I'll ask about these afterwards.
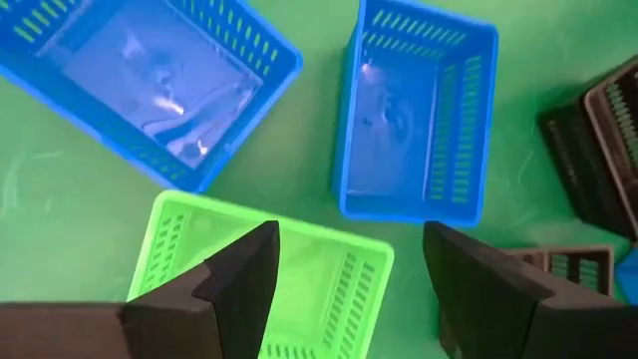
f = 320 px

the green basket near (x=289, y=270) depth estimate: 256 millimetres
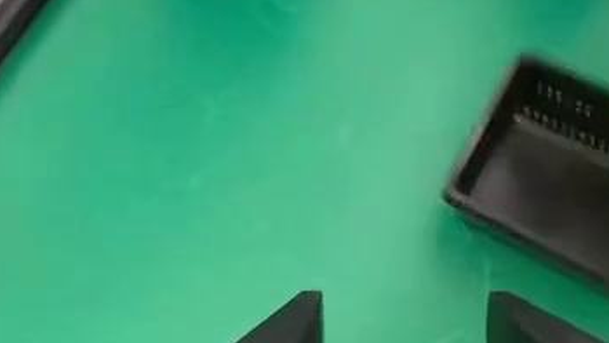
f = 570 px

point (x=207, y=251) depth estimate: 387 millimetres
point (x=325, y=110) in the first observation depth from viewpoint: 264 millimetres
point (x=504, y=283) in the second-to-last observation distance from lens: 65 millimetres
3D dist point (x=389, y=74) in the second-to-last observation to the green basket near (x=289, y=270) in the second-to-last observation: 183 millimetres
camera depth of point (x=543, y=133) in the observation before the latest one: 323 millimetres
